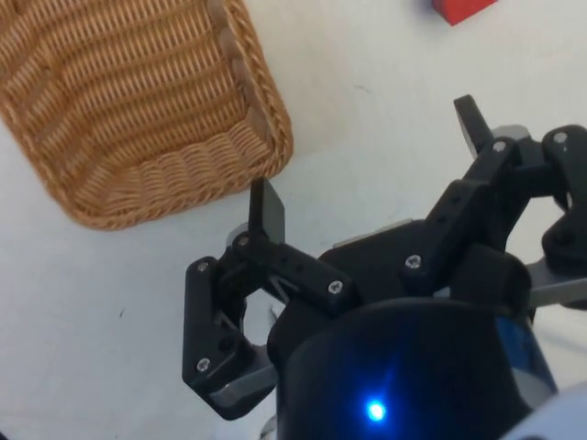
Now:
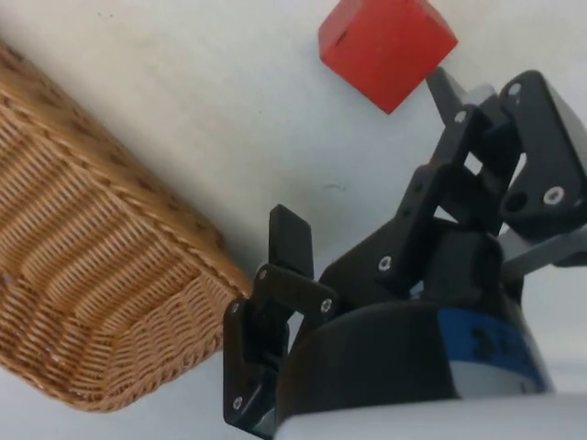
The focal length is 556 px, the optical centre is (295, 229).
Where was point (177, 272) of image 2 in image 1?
[209, 121]
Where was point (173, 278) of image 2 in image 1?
[202, 126]
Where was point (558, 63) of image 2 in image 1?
[552, 45]
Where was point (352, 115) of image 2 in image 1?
[403, 31]
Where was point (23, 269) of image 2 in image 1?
[65, 72]
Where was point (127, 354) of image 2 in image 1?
[133, 184]
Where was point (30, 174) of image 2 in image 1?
out of view
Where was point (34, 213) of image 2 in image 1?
[110, 17]
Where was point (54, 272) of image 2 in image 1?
[97, 84]
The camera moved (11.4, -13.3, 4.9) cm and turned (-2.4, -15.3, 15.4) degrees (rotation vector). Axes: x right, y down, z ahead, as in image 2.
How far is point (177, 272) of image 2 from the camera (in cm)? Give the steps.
Match in image 1: (209, 121)
Lens distortion: small
With the camera's turn undone = (209, 121) rotated by (2.4, 15.3, -15.4) degrees = (328, 105)
Shift in y = 105 − 272 = -167 px
Pixels from centre = 105 − 229 = -124 px
Depth = (focal length × move down − pixels from centre × move ahead) ÷ shift = (556 × (-13.3) − (-124) × 4.9) ÷ (-167) = (-7394.8 − (-607.6)) ÷ (-167) = -6787.2 ÷ (-167) = 40.6 cm
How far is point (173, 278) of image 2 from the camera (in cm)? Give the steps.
Match in image 1: (202, 126)
Lens distortion: small
With the camera's turn undone = (202, 126) rotated by (2.4, 15.3, -15.4) degrees = (323, 112)
Shift in y = 112 − 278 = -166 px
Pixels from centre = 112 − 229 = -117 px
Depth = (focal length × move down − pixels from centre × move ahead) ÷ shift = (556 × (-13.3) − (-117) × 4.9) ÷ (-166) = (-7394.8 − (-573.3)) ÷ (-166) = -6821.5 ÷ (-166) = 41.1 cm
